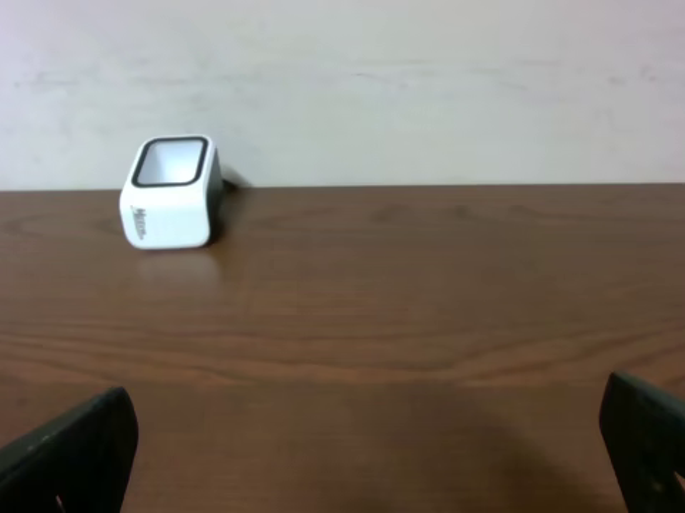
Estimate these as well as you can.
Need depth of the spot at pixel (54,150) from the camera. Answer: It's about 62.9 centimetres away.
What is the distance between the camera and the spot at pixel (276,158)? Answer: The spot at pixel (276,158) sits about 60.6 centimetres away.
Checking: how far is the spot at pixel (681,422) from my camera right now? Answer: 7.1 centimetres, roughly.
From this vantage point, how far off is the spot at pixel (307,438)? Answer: Roughly 28.5 centimetres from the viewpoint.
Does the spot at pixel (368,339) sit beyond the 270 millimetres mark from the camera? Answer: yes
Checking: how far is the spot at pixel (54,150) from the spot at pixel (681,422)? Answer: Around 72.9 centimetres, point to point.
